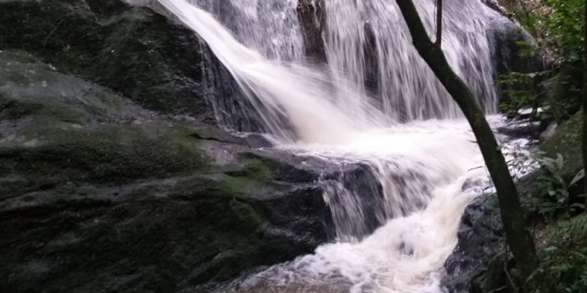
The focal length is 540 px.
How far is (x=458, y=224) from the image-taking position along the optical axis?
5.05 metres

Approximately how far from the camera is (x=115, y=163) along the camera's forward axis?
15.4ft

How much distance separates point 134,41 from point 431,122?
4884 millimetres

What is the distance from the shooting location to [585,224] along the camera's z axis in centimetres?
233

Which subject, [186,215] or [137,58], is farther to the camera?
[137,58]

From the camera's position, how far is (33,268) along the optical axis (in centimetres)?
414

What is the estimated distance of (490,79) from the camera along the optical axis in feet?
30.8

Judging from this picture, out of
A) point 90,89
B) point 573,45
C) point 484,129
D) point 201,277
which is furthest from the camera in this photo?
point 90,89

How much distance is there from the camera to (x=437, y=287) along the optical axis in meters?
4.46

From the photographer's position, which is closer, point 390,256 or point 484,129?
point 484,129

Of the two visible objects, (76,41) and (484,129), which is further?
(76,41)

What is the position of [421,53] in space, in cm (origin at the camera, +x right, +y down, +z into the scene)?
(63, -46, 259)

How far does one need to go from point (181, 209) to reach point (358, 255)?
1716mm

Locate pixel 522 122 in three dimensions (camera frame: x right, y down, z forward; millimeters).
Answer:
(3115, -325, 7152)

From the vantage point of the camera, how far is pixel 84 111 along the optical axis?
202 inches

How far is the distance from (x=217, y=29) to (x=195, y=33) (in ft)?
5.72

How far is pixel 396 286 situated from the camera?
4.58m

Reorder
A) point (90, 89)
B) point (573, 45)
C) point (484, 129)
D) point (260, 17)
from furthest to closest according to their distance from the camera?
point (260, 17) → point (90, 89) → point (573, 45) → point (484, 129)

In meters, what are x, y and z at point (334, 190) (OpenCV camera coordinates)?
(0.42, 0.45, 5.43)

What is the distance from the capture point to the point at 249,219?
16.1 ft

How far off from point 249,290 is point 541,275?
2.72 metres

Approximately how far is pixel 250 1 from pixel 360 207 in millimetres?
4516

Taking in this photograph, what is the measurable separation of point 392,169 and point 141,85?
2893mm
